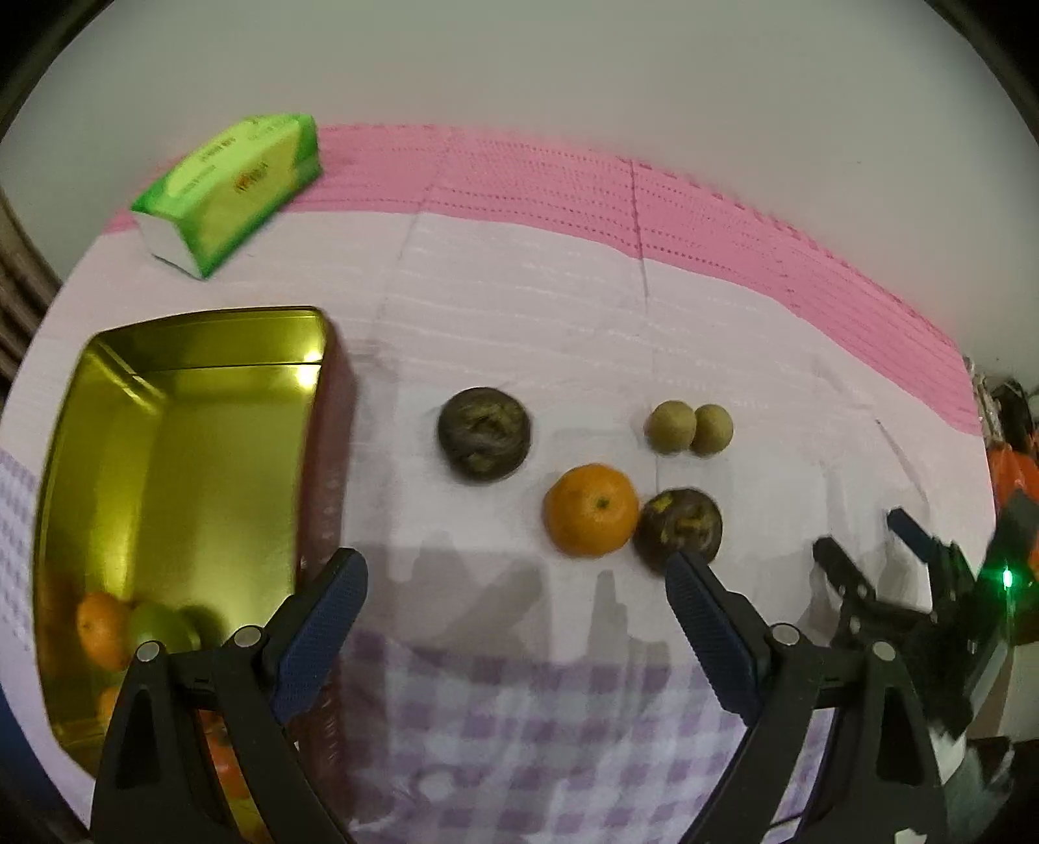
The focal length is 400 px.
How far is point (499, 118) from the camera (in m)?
0.276
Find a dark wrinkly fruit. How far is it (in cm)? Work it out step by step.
Pixel: (481, 426)
Opposite edges: (437, 434), (530, 434)
Size in the image = 530 - 437 = 93 px
Real size: about 3.8 cm
Distance from the camera = focal length * real size / size in the image = 400 * 3.8 / 93 = 16.3 cm
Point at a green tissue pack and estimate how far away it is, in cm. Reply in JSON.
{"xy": [232, 162], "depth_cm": 16.4}
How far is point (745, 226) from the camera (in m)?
0.289
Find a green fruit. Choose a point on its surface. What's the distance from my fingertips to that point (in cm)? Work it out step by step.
Where the fingertips would meet: at (516, 546), depth: about 13.1 cm
Green fruit: at (673, 423), depth: about 17.9 cm
Forward = object depth - fingertip depth = 17.9 - 13.1 = 4.8 cm
Right of the fingertips: about 7.4 cm
Down from the fingertips: about -4.3 cm
Distance = sqrt(forward^2 + right^2 + down^2) = sqrt(4.8^2 + 7.4^2 + (-4.3)^2) = 9.8 cm
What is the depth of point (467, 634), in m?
0.152
